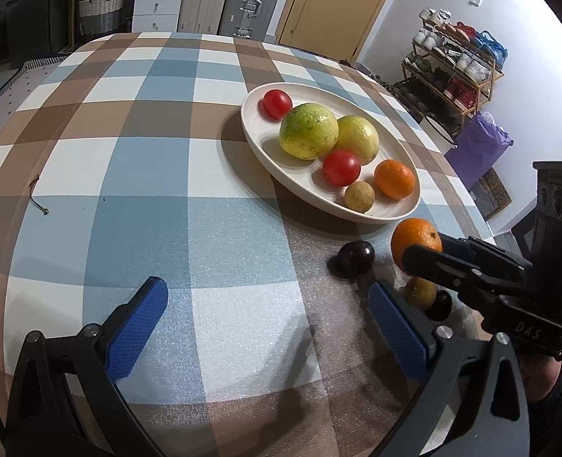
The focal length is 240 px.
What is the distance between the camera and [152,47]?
269 millimetres

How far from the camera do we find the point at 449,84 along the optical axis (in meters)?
1.014

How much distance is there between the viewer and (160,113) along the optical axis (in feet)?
0.620

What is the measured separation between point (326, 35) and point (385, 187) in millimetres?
2384

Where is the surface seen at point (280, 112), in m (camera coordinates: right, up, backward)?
(0.000, 0.113, -0.218)

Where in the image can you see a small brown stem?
(33,200)

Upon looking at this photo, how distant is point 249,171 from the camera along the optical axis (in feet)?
0.608

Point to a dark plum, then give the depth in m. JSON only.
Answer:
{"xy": [440, 305], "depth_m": 0.154}

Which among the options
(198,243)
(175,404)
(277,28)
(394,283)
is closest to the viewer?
(175,404)

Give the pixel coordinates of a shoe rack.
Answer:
[455,65]

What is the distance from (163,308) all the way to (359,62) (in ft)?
9.093

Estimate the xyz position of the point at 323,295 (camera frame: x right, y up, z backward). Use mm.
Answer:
(27, -43, -150)

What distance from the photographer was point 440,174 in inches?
12.90

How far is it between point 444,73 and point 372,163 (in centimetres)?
160.8

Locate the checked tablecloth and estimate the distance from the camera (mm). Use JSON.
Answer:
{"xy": [137, 159], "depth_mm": 154}

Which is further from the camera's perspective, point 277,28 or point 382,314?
point 277,28

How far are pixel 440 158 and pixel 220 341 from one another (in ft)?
1.519

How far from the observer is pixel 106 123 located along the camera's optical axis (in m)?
0.161

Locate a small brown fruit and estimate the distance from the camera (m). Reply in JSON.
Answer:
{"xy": [359, 197], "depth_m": 0.176}

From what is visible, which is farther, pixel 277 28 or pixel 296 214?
pixel 277 28

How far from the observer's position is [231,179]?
175 mm

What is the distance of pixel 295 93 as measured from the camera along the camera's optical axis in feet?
0.820

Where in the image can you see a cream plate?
(271,148)
